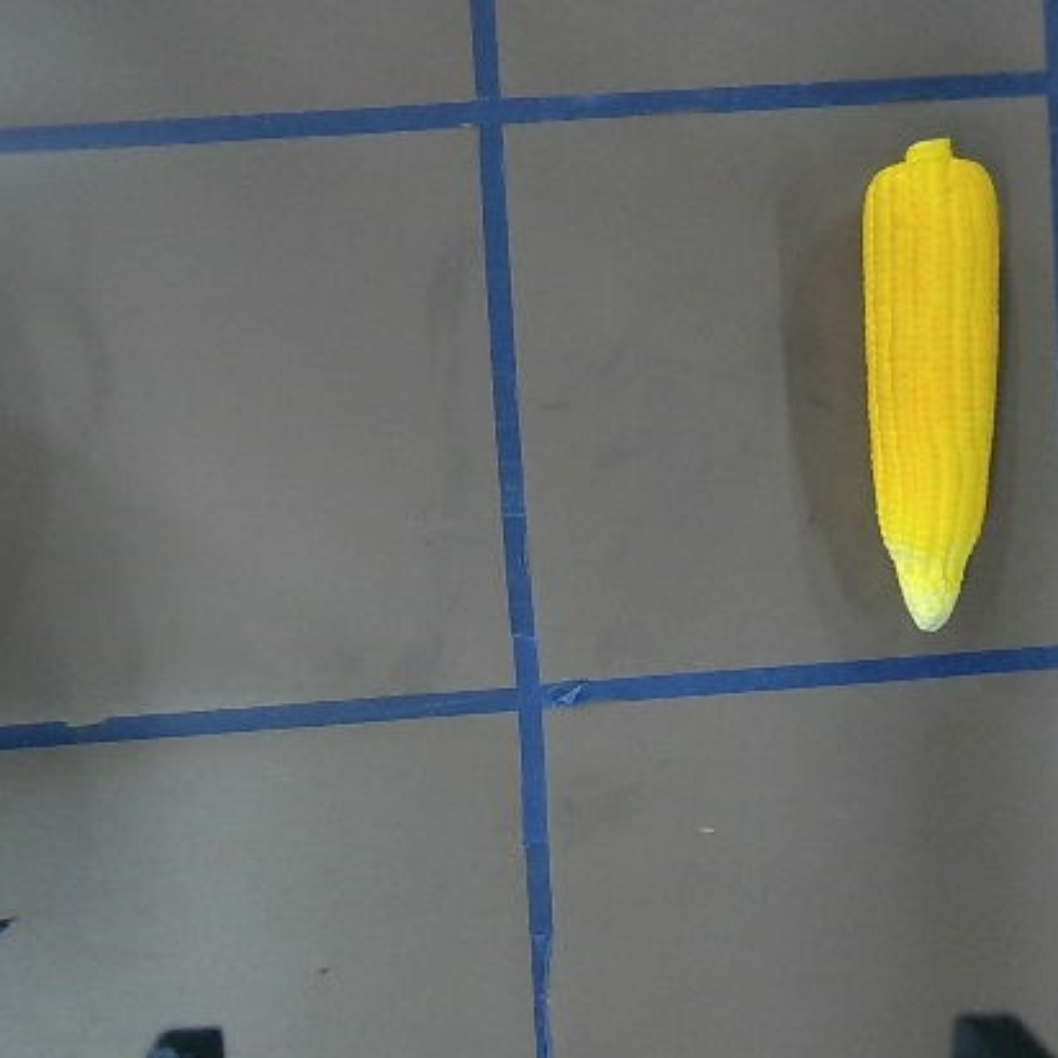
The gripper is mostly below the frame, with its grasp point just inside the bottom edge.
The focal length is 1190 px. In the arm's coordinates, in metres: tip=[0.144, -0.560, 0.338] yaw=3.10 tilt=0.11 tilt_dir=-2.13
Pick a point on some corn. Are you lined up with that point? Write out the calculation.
Corn: at (930, 206)
Where the gripper would land: (486, 754)
Error right in the picture ≈ 0.170 m
Error up in the picture ≈ 0.206 m
Picture right, in the arm's axes = (cos(yaw), sin(yaw)) = (cos(3.10), sin(3.10)) = (-0.999, 0.042)
Picture up, in the arm's axes = (-sin(yaw), cos(yaw)) = (-0.042, -0.999)
Move = error right · picture right + error up · picture up = 0.170 · (-0.999, 0.042) + 0.206 · (-0.042, -0.999) = (-0.178, -0.199) m
Goal = tip + move = (0.144, -0.560) + (-0.178, -0.199) = (-0.034, -0.759) m
Distance to move = √((-0.178)² + (-0.199)²) = 0.267 m
Lined up (within 0.02 m)? 0.267 ≥ 0.02, so no
